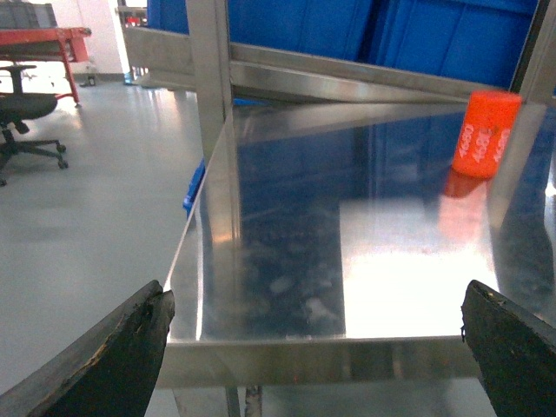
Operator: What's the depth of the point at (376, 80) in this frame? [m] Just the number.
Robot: 0.708
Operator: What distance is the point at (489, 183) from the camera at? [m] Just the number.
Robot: 0.366
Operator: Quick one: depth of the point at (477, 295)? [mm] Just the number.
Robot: 92
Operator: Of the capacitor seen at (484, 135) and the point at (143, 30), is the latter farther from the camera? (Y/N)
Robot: Y
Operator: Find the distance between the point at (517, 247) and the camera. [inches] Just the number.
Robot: 10.7
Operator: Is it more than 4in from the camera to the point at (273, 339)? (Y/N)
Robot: Y
